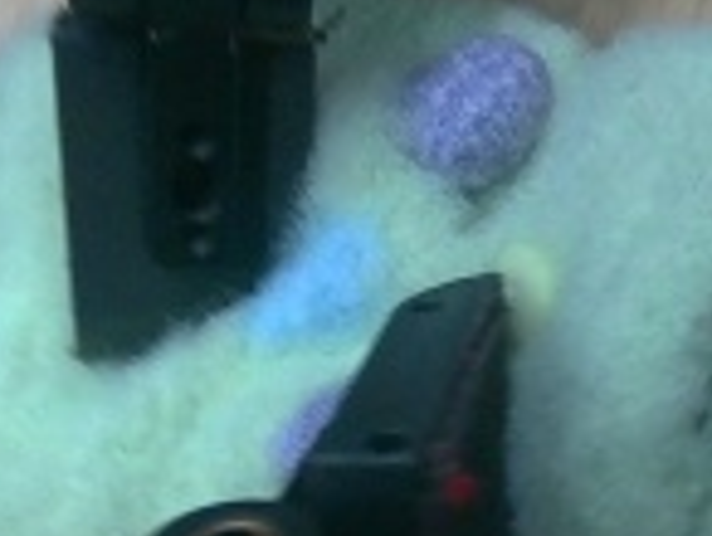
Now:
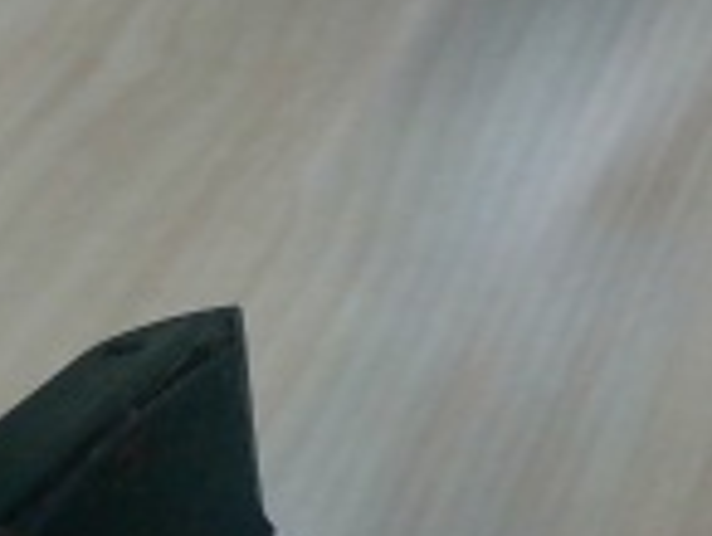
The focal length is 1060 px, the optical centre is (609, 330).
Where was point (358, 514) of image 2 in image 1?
out of view
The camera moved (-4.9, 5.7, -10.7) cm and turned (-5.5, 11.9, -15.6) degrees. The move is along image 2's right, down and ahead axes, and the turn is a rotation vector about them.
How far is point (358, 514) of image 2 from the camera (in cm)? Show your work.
Match in image 1: out of view, so can't triangulate
Depth: about 19.5 cm
